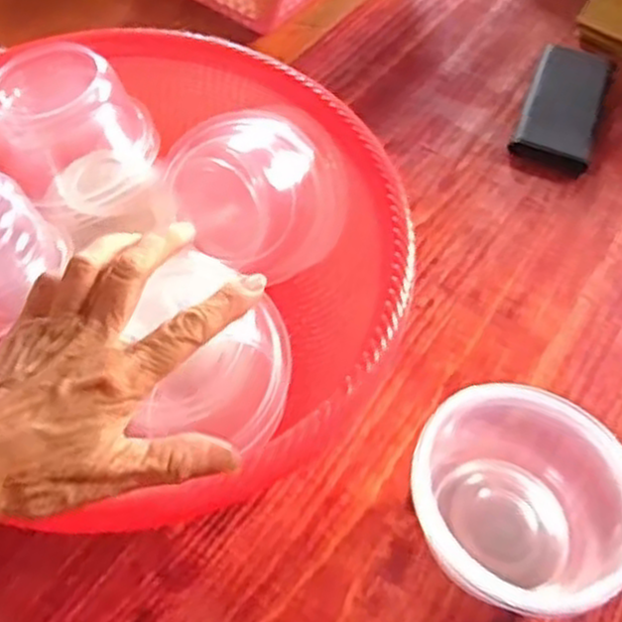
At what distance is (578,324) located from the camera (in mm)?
595

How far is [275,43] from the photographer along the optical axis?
749 mm

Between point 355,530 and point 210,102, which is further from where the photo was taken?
point 210,102

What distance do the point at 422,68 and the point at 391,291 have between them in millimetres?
368

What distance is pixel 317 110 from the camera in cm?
52.8

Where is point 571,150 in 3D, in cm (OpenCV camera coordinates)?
(21.0, -13.3, 65.9)

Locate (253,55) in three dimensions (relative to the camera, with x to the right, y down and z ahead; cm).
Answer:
(-4.0, -18.0, 53.7)

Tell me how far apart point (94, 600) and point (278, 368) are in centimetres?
17.3

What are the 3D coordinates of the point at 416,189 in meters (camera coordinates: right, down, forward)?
(0.085, -0.101, 0.656)

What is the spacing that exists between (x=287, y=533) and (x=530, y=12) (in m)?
0.579

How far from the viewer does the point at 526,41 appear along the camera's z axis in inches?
30.28

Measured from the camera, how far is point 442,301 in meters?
0.597

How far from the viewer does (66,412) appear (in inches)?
13.06

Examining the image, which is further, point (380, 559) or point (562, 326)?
point (562, 326)

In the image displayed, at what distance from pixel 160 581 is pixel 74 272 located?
0.680 ft

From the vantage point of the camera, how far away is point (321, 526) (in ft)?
1.638

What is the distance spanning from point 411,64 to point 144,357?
498mm

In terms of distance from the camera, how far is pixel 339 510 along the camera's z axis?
50.5cm

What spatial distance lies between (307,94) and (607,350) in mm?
272

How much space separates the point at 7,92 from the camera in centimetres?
49.1

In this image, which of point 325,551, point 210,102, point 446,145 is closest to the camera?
point 325,551

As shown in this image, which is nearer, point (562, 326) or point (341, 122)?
point (341, 122)

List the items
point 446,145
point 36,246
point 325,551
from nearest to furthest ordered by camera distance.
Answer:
point 36,246 < point 325,551 < point 446,145
